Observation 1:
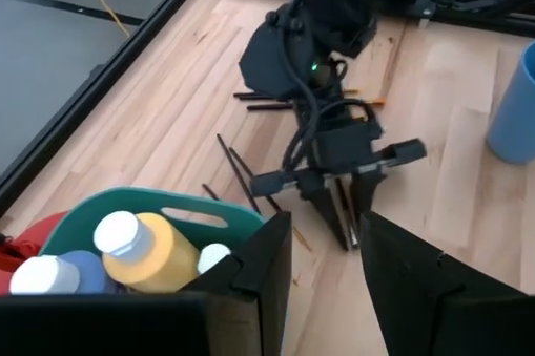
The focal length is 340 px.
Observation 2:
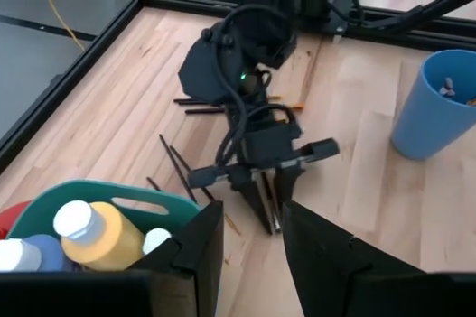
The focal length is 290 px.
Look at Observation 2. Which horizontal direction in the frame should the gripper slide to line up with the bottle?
Left
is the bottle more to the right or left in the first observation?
Left
